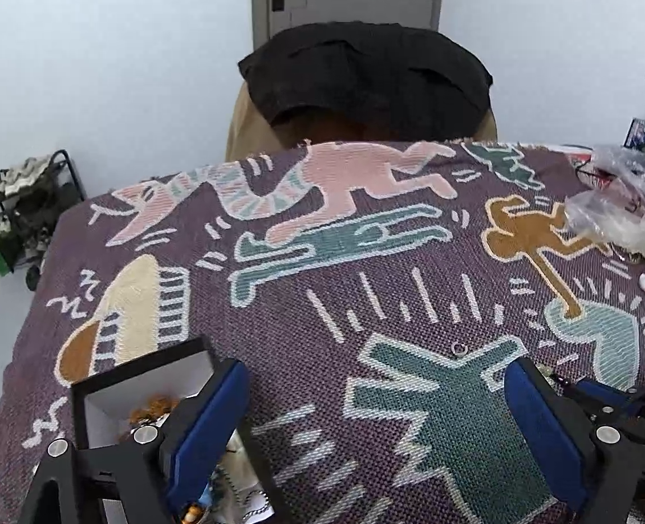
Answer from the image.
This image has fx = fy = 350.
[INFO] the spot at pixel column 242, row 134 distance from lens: 57.9 centimeters
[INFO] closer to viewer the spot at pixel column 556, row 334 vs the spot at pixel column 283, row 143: the spot at pixel column 556, row 334
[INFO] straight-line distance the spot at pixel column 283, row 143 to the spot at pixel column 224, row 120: 113.5 centimeters
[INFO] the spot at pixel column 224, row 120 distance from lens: 153.4 centimeters
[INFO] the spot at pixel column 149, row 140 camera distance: 148.6 centimeters
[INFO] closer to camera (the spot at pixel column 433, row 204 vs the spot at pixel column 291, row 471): the spot at pixel column 291, row 471
